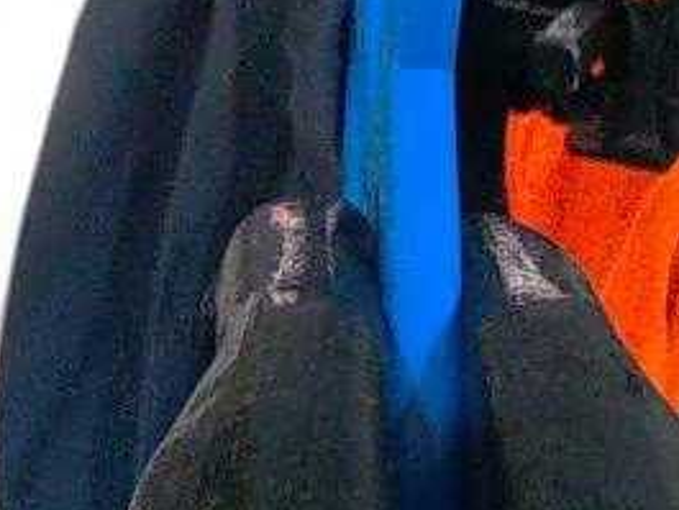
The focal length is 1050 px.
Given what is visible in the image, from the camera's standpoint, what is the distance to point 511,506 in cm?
6.3

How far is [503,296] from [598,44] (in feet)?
0.61

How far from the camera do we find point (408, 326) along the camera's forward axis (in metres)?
0.07

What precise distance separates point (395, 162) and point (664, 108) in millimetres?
203

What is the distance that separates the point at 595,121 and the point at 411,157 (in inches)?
8.09

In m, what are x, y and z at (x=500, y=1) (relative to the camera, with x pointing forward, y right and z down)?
(0.253, 0.040, -0.063)

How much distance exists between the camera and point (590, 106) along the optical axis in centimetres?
26.1

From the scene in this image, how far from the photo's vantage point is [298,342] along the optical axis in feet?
0.23

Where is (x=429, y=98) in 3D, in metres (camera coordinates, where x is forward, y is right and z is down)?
(0.076, 0.007, -0.012)

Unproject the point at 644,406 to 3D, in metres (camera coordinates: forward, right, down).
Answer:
(0.068, 0.020, 0.010)

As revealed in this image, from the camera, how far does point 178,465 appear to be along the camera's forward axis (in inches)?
2.57

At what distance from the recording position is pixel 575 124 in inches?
10.65

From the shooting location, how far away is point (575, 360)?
0.07 m

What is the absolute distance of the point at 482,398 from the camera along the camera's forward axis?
7.0cm

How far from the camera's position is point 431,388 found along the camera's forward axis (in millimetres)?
75
